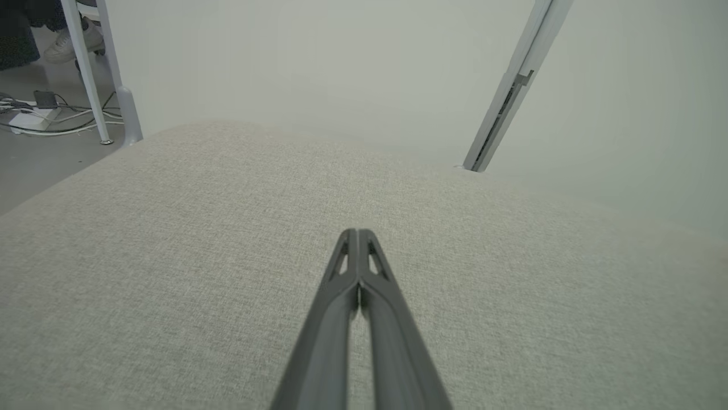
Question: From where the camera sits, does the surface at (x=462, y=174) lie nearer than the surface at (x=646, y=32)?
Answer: Yes

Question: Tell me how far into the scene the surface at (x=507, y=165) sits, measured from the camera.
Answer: 75.3 cm

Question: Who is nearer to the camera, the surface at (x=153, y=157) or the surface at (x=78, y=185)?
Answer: The surface at (x=78, y=185)

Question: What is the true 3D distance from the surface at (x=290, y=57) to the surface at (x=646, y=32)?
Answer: 77.2 cm

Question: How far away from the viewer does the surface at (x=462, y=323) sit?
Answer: 18.7 cm

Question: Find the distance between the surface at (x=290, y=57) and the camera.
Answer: 66.1 cm

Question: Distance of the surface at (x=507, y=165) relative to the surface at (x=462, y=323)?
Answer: 67.5 cm

